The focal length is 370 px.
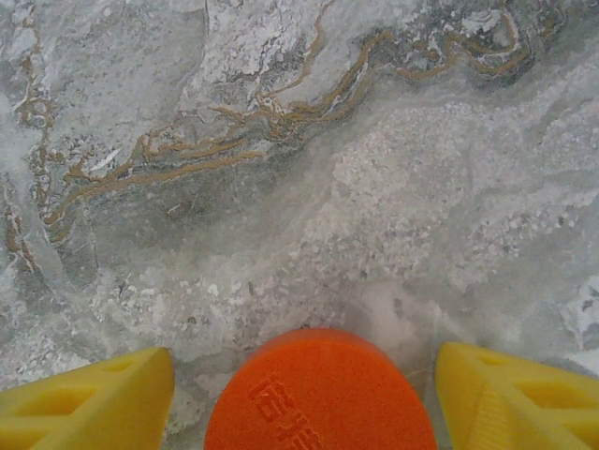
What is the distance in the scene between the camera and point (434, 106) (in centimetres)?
10.6

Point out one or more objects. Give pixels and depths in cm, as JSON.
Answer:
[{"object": "orange cap", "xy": [320, 394], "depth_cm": 7.9}]

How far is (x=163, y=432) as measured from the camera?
89 mm

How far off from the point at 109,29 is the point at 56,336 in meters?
0.095

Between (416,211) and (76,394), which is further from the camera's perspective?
(416,211)

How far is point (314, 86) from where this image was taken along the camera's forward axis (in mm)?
109

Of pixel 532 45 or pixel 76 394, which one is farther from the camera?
pixel 532 45

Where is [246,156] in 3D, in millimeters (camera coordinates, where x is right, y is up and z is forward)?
(-16, 20, 107)

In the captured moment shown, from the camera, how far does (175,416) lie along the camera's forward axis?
0.097 meters

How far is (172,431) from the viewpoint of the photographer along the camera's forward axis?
0.097 metres

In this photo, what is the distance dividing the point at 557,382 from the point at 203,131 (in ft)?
0.345

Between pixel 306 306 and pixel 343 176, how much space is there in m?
0.038

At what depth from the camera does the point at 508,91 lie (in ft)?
0.346

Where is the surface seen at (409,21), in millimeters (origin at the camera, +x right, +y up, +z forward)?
(33, 62, 110)

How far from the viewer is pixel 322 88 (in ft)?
0.355

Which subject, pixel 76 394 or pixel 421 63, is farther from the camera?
pixel 421 63

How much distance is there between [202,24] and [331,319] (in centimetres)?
9.7

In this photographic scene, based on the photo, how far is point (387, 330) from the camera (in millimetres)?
98
